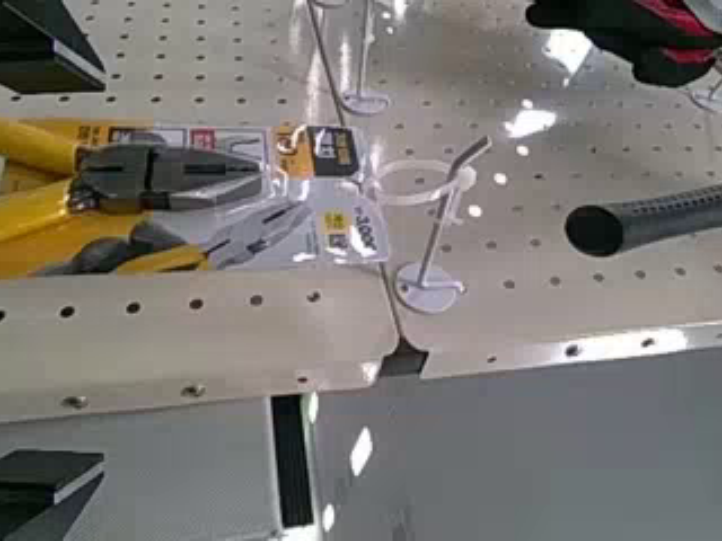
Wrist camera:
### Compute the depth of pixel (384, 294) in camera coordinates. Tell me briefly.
Pixel (384, 294) sits 257 millimeters from the camera.

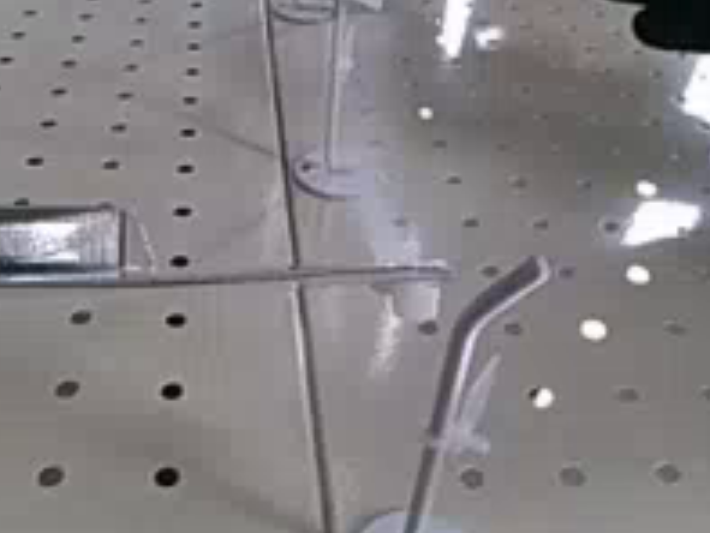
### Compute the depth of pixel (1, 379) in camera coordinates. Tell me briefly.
Pixel (1, 379) sits 211 millimeters from the camera.

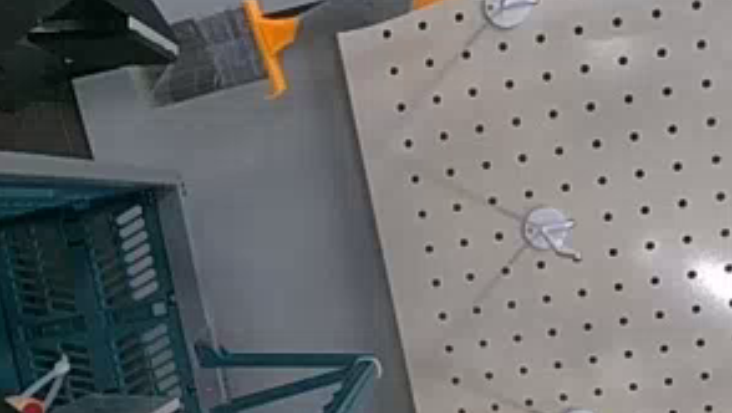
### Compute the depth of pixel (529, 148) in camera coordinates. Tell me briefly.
Pixel (529, 148) sits 416 millimeters from the camera.

